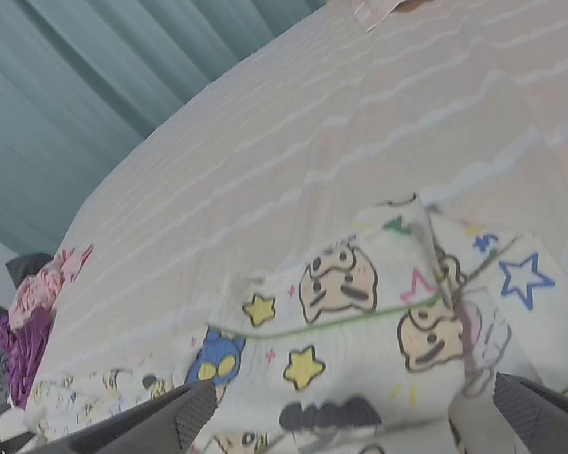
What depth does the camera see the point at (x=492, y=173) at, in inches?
5.7 in
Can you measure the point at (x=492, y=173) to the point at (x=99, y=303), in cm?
52.1 cm
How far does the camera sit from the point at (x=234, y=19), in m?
1.211 m
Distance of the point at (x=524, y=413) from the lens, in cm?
5.8 cm
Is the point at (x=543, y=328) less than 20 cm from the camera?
Yes
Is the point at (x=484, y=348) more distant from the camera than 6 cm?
Yes
